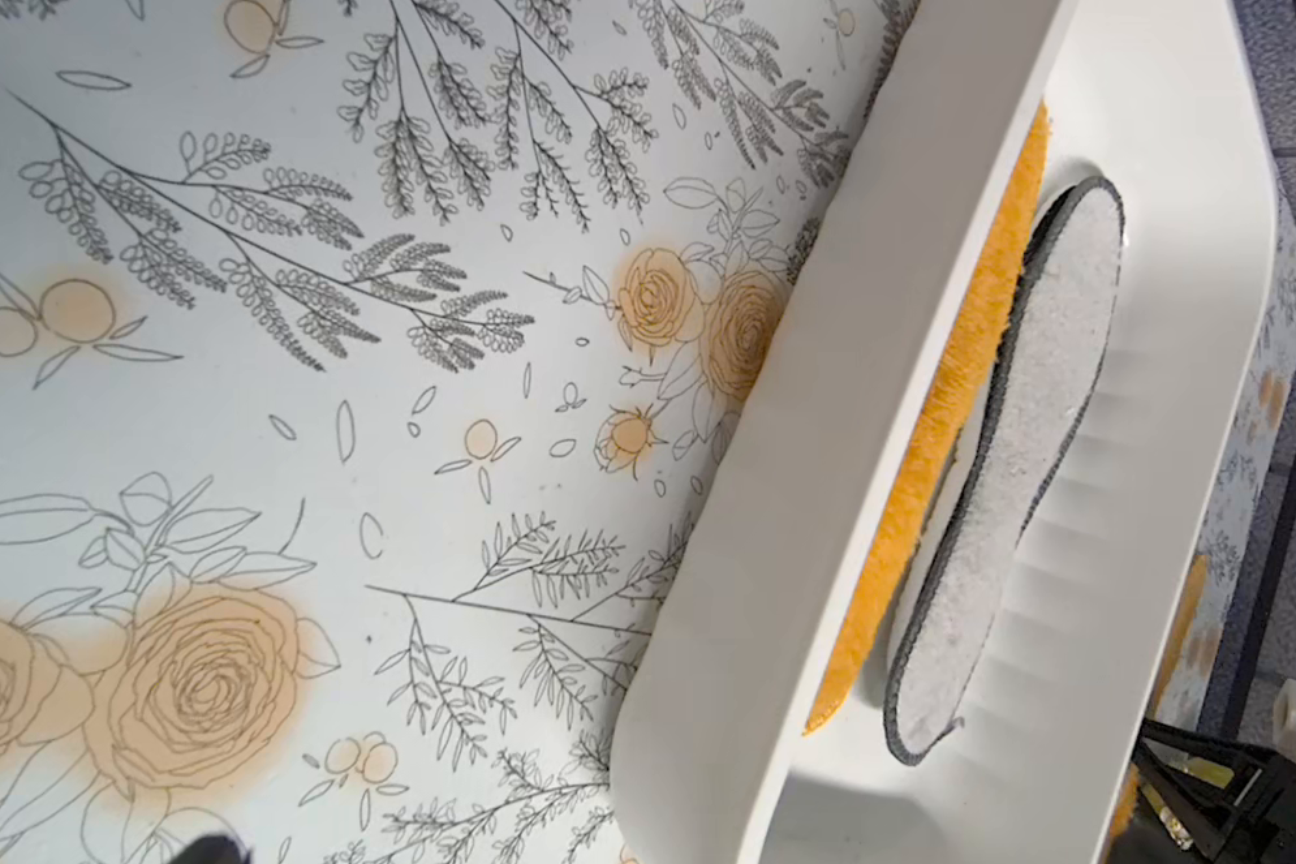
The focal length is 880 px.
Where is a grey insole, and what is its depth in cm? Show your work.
Pixel: (1046, 369)
Opposite edges: (912, 763), (1105, 183)
Size in the image = sqrt((1105 - 912)^2 + (763 - 183)^2) = 611 px
Physical size: about 25.1 cm
Depth = focal length * physical size / size in the image = 880 * 25.1 / 611 = 36.2 cm
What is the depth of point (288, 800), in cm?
19.9
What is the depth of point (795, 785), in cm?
33.2
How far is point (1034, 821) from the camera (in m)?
0.371
